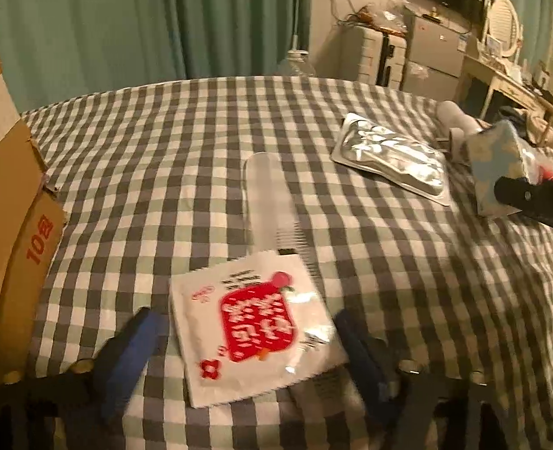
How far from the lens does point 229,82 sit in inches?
10.10

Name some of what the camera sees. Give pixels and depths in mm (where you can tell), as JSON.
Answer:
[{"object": "white sachet", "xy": [255, 330], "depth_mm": 105}, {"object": "clear comb", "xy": [273, 203]}, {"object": "silver foil pack", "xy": [392, 155], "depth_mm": 190}, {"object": "table", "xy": [177, 150], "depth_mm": 185}]

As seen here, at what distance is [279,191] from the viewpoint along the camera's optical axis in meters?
0.164

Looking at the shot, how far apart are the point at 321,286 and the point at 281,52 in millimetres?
1856

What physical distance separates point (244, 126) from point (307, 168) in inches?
2.68

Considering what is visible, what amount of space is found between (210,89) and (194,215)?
6.60 inches

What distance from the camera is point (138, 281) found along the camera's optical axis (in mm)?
117

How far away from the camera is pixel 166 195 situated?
155 mm

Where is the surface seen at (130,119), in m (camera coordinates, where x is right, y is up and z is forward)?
(-0.133, 0.102, 0.214)

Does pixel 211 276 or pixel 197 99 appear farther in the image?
pixel 197 99

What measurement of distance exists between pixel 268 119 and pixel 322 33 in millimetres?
1683

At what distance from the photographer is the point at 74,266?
0.119 m

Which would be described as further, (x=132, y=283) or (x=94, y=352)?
(x=132, y=283)

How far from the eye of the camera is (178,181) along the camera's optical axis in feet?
0.536

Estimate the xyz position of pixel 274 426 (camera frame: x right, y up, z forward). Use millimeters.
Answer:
(2, -77, 83)

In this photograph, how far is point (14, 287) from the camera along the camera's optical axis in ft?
0.251

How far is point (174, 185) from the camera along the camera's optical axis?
0.527ft

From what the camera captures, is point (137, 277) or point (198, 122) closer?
point (137, 277)
